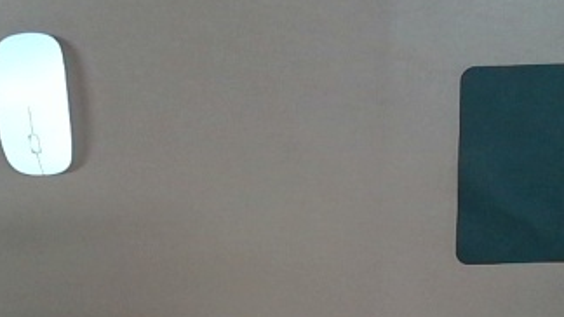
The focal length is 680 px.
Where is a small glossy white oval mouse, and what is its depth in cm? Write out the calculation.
Location: (28, 65)
Edges: (24, 34), (39, 174)
Size in the image = sqrt((39 - 24)^2 + (174 - 34)^2) = 141 px
Actual size ≈ 11.2 cm
Distance from the camera = focal length * actual size / size in the image = 680 * 11.2 / 141 = 54.0 cm
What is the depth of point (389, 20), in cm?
52.8
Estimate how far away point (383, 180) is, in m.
0.558
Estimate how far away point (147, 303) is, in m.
0.588
